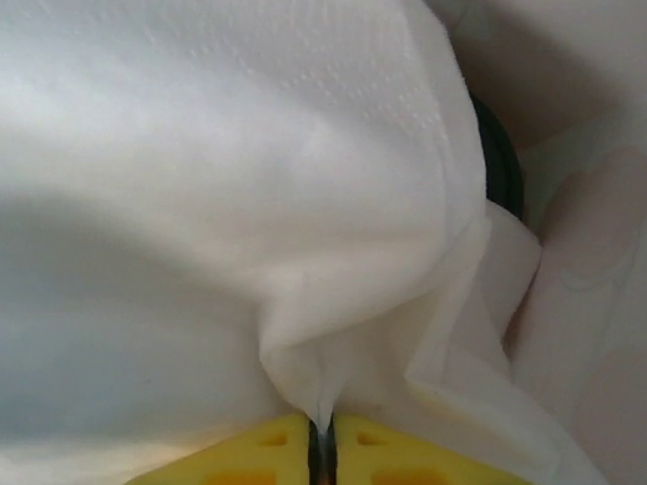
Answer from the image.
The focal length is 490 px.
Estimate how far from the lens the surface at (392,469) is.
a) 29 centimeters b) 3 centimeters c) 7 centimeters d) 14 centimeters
c)
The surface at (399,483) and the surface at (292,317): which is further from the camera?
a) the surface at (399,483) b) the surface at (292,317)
b)
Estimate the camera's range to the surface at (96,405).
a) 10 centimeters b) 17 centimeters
a)
